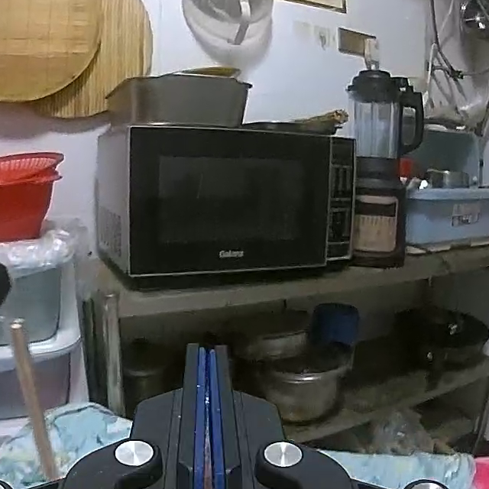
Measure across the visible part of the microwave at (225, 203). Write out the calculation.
Actual size ≈ 26.3 cm
Endpoints: (225, 127), (225, 275)
Size in the image = 275 - 127 = 148 px
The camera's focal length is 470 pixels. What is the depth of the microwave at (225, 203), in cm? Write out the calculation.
Depth = focal length × actual size / size in the image = 470 × 26.3 / 148 = 83.5 cm
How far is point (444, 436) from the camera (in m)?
1.207
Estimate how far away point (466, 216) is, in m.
1.146
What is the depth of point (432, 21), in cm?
136.1
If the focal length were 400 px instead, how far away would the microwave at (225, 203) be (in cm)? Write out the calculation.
Depth = focal length × actual size / size in the image = 400 × 26.3 / 148 = 71.1 cm
